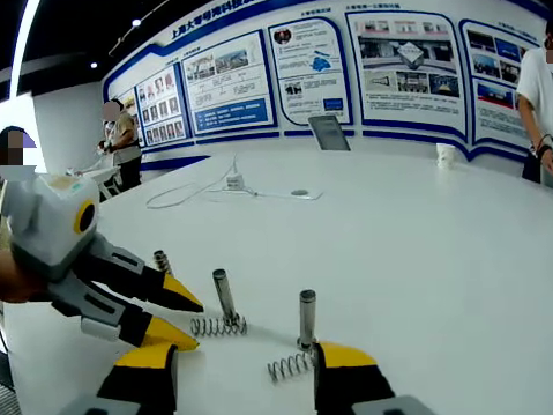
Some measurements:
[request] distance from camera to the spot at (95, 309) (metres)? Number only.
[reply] 0.129
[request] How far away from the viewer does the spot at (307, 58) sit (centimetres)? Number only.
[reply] 193.2
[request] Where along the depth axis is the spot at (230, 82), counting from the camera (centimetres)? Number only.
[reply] 239.4
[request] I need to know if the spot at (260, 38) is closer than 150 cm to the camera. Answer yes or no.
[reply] no
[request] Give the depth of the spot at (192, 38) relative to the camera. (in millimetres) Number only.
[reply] 2324
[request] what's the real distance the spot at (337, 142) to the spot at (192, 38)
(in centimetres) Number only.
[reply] 232.5
